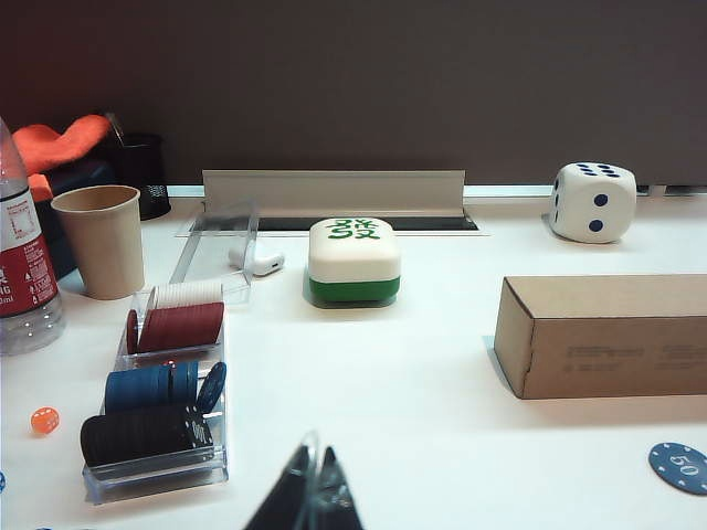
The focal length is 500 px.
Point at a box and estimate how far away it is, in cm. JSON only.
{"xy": [603, 335], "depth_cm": 34.1}
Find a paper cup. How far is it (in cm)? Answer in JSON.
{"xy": [101, 240], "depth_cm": 44.7}
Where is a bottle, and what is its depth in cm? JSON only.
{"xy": [21, 276], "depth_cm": 37.6}
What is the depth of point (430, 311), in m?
0.466
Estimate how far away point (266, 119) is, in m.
0.693
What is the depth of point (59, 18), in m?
0.621
